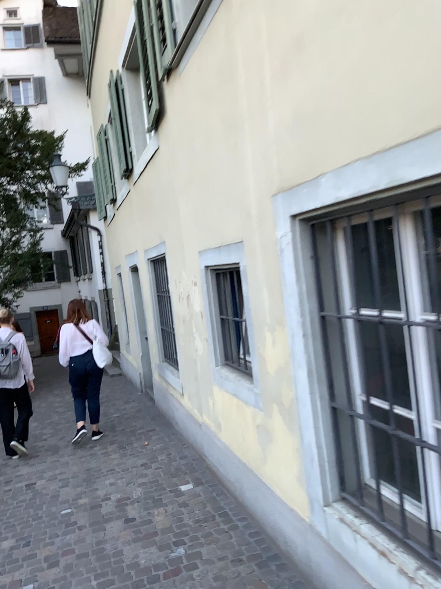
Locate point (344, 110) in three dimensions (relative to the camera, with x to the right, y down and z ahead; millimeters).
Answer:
(437, -620, 1708)

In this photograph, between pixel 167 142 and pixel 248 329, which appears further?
pixel 167 142

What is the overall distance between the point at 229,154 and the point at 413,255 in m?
1.46

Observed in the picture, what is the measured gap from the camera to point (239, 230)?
9.50 ft

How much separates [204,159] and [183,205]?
0.73 metres

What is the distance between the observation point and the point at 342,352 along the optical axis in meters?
2.23

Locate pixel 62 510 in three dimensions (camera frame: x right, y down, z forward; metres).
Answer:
(-1.22, 1.72, 3.79)

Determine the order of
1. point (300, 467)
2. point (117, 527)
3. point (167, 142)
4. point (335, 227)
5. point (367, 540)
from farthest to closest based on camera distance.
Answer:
point (167, 142), point (117, 527), point (300, 467), point (335, 227), point (367, 540)

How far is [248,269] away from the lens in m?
2.82

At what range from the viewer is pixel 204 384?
4.18m

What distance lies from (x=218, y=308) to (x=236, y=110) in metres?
1.55

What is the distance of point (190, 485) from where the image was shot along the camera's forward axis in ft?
12.9

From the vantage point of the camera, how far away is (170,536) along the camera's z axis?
10.3ft

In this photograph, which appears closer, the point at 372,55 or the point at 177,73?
the point at 372,55

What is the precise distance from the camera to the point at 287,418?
2.54 m

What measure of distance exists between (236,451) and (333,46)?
8.88ft

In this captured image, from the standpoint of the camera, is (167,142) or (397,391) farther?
(167,142)

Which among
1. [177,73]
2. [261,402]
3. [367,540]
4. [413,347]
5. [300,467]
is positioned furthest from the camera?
[177,73]

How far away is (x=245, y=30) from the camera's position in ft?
8.11

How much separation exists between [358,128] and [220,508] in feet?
9.16

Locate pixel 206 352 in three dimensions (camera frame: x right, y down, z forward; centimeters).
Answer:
(-11, 53, 402)

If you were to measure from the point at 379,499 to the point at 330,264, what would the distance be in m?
1.04

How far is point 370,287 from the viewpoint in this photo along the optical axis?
209 centimetres
